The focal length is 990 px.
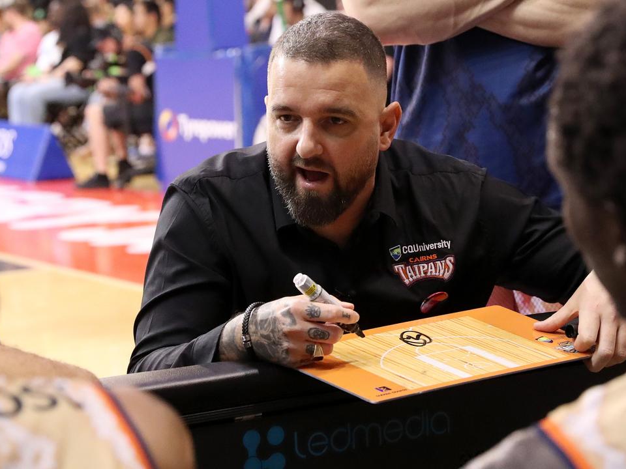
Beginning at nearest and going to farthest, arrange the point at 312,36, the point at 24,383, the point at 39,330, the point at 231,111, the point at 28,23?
the point at 24,383
the point at 312,36
the point at 39,330
the point at 231,111
the point at 28,23

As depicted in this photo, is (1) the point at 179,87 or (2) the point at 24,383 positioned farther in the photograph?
(1) the point at 179,87

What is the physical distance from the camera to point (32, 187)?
9.37 m

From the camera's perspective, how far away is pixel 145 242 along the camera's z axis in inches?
263

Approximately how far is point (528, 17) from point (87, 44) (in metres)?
8.46

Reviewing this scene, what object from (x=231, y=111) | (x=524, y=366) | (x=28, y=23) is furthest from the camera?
(x=28, y=23)

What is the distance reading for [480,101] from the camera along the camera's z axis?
8.03 ft

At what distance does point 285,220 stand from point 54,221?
5.71m

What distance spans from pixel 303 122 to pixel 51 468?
1322 mm

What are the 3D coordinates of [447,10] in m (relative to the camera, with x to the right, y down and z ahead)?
(0.31, -0.52, 2.29)

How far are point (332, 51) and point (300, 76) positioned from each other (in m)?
0.09

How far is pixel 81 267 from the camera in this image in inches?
239

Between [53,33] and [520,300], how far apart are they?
960 centimetres

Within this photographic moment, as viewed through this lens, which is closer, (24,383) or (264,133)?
(24,383)

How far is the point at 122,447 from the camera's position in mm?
959

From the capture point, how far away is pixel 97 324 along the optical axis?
4.83 meters

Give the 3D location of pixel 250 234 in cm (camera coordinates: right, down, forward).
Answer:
(-14, 0, 219)

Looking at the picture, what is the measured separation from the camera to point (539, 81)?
240 centimetres

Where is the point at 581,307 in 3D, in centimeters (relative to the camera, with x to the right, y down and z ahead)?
(52, 14, 190)

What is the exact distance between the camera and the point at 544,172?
2481 mm

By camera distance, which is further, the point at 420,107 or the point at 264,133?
the point at 264,133

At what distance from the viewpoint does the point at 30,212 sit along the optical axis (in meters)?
7.95

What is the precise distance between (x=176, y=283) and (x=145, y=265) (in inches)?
157
